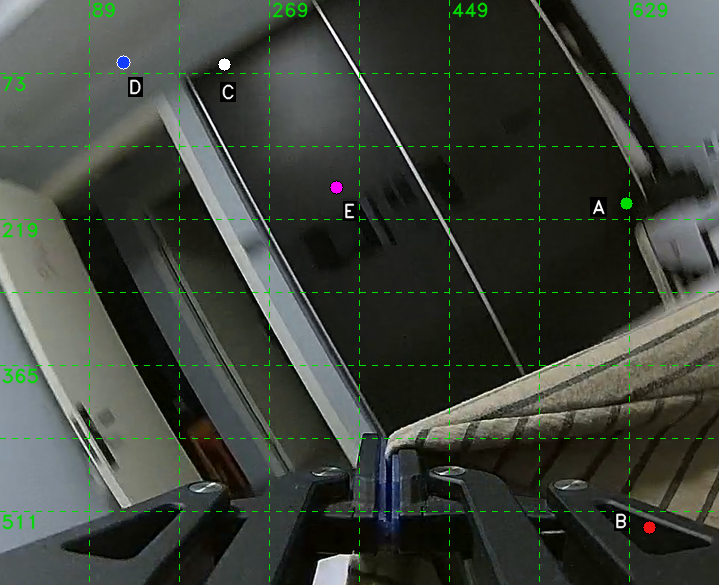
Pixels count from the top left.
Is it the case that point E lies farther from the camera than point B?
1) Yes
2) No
1
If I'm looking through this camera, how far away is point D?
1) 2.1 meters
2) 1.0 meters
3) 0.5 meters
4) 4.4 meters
1
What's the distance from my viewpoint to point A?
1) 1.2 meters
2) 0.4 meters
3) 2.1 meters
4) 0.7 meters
3
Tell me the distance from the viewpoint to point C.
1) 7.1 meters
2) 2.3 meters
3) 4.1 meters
2
